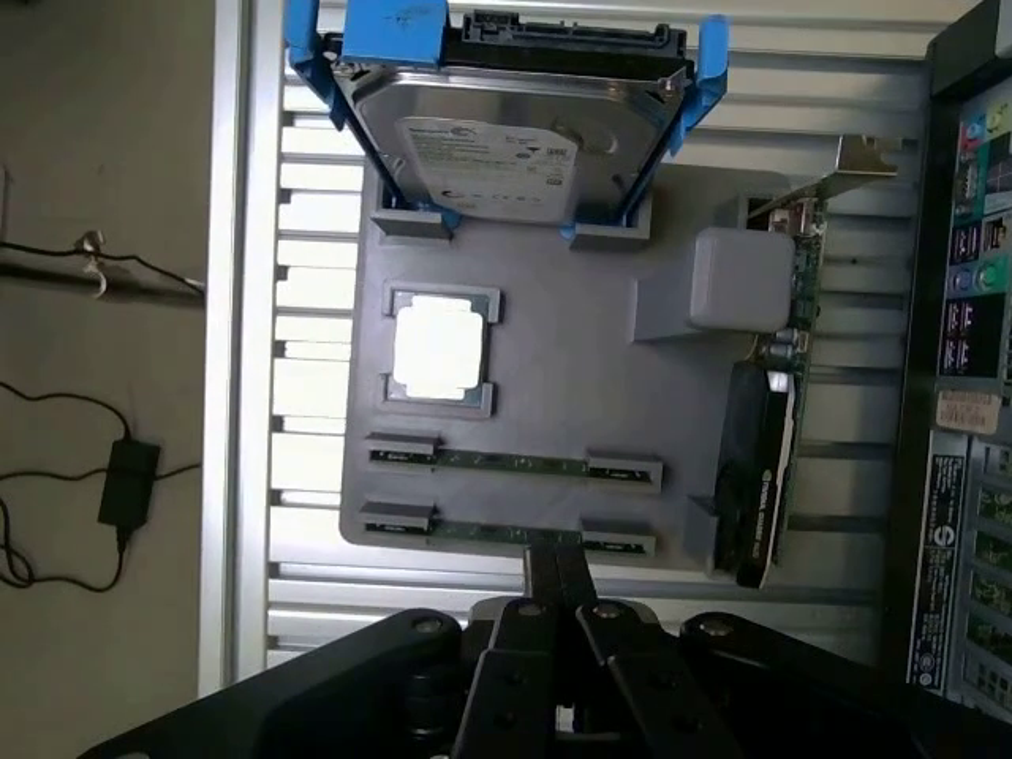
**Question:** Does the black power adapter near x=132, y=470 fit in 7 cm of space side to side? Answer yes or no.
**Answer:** no

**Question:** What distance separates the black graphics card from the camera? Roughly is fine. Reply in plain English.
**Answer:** The black graphics card has a depth from the camera of 25 cm.

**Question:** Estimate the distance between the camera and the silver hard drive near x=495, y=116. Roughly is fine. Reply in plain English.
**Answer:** The estimated depth of the silver hard drive near x=495, y=116 from the camera is 19 cm.

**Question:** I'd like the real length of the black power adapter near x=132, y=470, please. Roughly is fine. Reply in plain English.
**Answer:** The length of the black power adapter near x=132, y=470 is about 21 cm.

